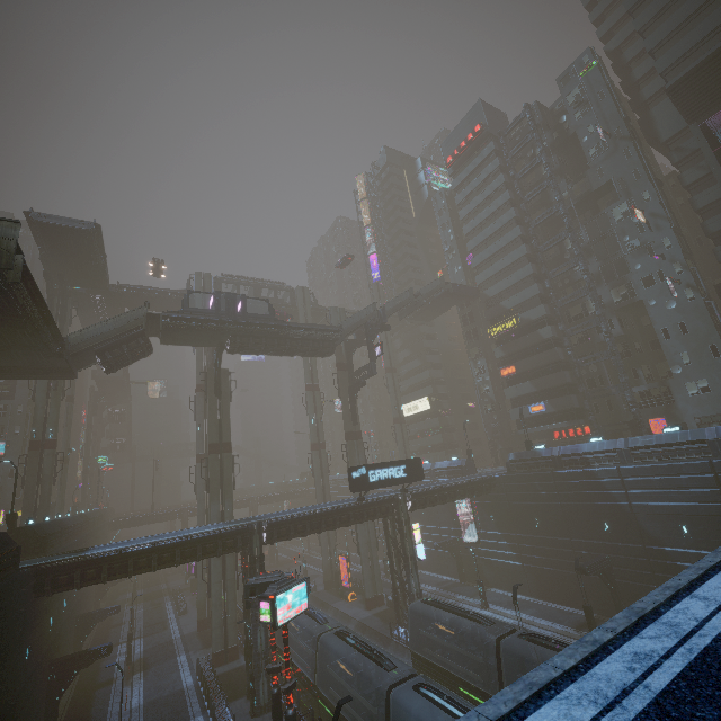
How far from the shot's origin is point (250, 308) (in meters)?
57.1

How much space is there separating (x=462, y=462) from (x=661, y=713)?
44562 mm

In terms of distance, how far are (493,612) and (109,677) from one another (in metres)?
35.5

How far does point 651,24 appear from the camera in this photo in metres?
35.8

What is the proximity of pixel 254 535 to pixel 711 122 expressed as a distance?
233 feet

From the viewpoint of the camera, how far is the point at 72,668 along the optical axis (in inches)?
995

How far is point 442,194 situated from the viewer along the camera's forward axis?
215 ft

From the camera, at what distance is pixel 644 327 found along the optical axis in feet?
142

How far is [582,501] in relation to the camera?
3250 cm

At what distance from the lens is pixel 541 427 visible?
4606 centimetres

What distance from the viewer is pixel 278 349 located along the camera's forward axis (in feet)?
127

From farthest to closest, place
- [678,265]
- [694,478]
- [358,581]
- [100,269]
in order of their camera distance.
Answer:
[358,581] > [100,269] > [678,265] > [694,478]

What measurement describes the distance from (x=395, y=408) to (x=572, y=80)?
170 ft

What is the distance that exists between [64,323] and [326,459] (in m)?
36.8

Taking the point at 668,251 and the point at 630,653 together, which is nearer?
the point at 630,653

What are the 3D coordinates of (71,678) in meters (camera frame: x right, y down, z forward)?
(-20.24, 22.29, 25.25)

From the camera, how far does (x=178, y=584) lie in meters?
62.7

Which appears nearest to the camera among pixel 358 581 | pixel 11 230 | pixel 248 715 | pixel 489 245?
pixel 11 230

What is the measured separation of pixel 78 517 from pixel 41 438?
32.0ft

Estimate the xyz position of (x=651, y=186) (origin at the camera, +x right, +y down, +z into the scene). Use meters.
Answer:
(31.61, -18.89, 39.12)

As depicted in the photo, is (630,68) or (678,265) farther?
(630,68)

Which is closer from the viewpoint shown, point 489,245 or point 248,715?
point 248,715

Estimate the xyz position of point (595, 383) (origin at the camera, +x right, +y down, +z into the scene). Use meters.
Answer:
(28.42, 2.79, 43.62)
